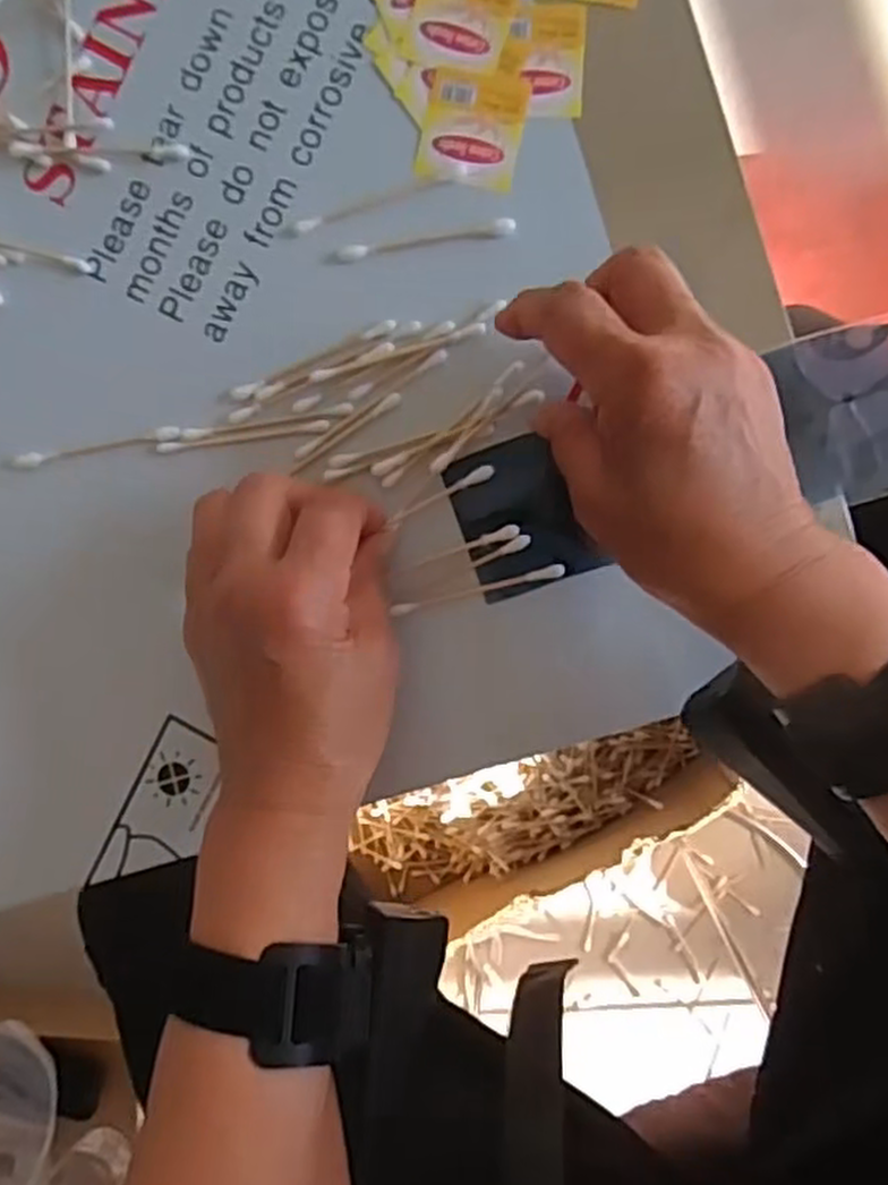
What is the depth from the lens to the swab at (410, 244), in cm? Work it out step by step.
Opposite edges: (326, 259), (517, 225)
Real size across the line of sight ≈ 7.7 cm
Size in pixels = sqrt((517 - 326)^2 + (259 - 225)^2) = 194 px
Focal length ≈ 850 px
Depth = focal length * real size / size in pixels = 850 * 7.7 / 194 = 33.7 cm
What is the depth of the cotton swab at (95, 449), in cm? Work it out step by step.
Opposite edges: (6, 466), (184, 432)
Real size across the line of sight ≈ 7.6 cm
Size in pixels = sqrt((184 - 6)^2 + (466 - 432)^2) = 181 px
Depth = focal length * real size / size in pixels = 850 * 7.6 / 181 = 35.7 cm
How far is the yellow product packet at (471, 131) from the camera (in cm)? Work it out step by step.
Opposite edges: (499, 72), (477, 187)
Real size across the line of sight ≈ 4.7 cm
Size in pixels = sqrt((499 - 477)^2 + (187 - 72)^2) = 117 px
Depth = focal length * real size / size in pixels = 850 * 4.7 / 117 = 34.1 cm
